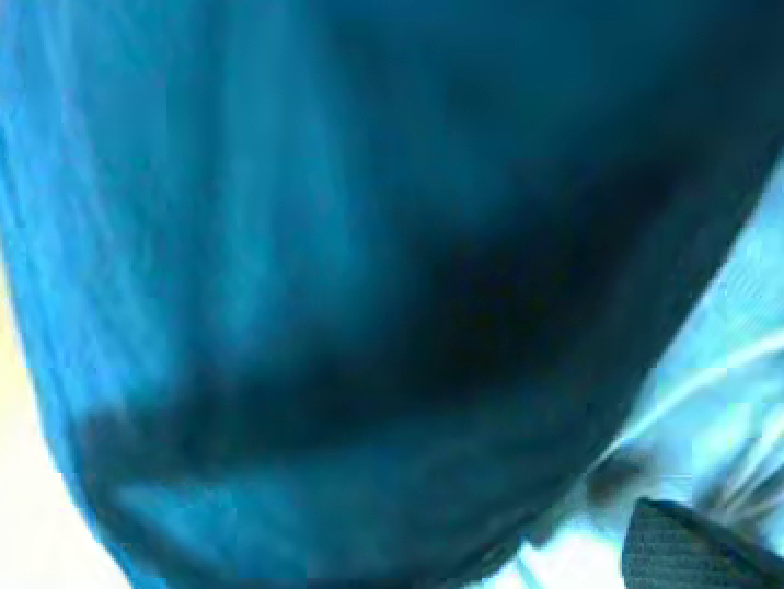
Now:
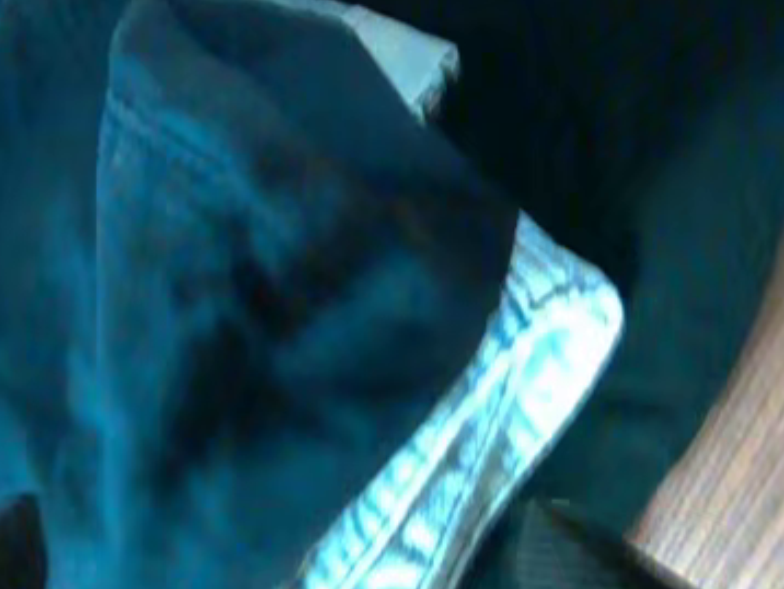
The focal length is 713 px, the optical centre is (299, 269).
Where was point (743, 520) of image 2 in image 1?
out of view
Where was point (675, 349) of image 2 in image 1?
out of view
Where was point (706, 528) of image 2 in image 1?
out of view
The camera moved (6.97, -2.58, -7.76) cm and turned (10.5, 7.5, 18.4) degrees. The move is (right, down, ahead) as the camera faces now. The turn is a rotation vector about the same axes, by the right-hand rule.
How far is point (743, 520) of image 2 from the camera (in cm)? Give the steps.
Match in image 1: out of view, so can't triangulate
Depth ≈ 16.7 cm
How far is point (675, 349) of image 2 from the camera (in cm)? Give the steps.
Match in image 1: out of view, so can't triangulate
Depth ≈ 17.1 cm
